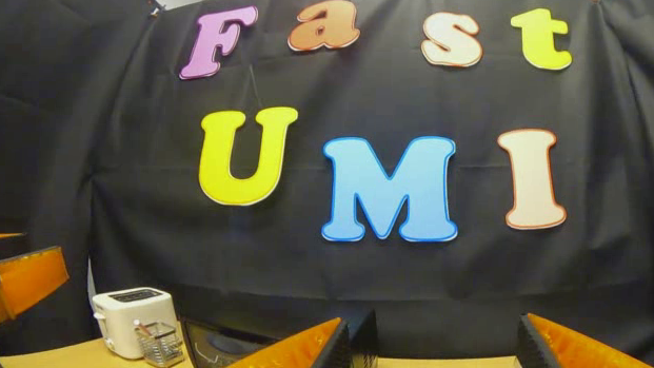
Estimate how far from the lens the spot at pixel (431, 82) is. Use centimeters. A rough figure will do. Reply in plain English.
The depth of the spot at pixel (431, 82) is 84 centimeters.
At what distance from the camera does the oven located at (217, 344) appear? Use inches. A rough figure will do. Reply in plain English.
The oven located at (217, 344) sits 21 inches from the camera.
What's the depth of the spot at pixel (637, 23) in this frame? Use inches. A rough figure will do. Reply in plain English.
From the viewpoint of this photo, the spot at pixel (637, 23) is 23 inches away.
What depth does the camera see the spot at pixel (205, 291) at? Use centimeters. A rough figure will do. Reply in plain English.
In this image, the depth of the spot at pixel (205, 291) is roughly 92 centimeters.
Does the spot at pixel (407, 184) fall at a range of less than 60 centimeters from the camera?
No
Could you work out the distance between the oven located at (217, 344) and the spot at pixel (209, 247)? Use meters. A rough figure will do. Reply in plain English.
The spot at pixel (209, 247) lies at a distance from the oven located at (217, 344) of about 0.43 meters.
